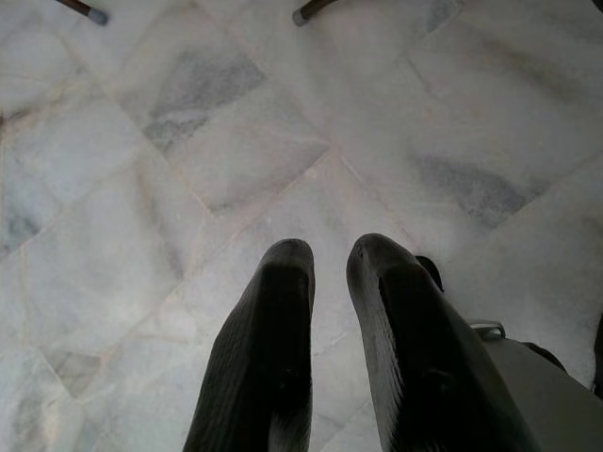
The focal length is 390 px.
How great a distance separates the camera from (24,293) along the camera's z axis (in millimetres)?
807

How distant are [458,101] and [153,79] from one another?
1.932 ft

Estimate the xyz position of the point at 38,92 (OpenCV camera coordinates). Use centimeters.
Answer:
(-59.1, -29.8, 85.0)

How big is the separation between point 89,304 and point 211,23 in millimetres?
612

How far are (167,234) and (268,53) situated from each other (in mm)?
397

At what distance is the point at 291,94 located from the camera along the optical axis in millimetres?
712

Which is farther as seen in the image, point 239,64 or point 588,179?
point 239,64

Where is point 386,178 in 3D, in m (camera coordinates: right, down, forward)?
(0.144, -0.084, 0.674)

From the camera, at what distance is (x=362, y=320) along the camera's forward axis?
86 mm

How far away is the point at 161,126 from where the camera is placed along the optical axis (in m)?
0.764

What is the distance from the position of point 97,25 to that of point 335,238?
693 mm

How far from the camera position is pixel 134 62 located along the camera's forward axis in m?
0.791

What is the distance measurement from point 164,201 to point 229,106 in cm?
22.2

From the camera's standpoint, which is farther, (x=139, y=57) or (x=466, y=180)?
(x=139, y=57)

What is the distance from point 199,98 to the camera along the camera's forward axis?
0.750 meters

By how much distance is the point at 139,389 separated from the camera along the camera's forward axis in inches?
29.25

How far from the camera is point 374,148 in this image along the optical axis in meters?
0.680

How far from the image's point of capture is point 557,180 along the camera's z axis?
0.625 meters

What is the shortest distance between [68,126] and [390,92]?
2.212 feet

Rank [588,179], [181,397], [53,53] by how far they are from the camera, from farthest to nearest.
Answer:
[53,53], [181,397], [588,179]

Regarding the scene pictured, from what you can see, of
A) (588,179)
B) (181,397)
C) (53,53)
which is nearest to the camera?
(588,179)

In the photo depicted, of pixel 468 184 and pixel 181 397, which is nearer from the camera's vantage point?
pixel 468 184

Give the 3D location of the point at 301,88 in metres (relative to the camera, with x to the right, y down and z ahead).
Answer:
(-0.006, -0.256, 0.710)
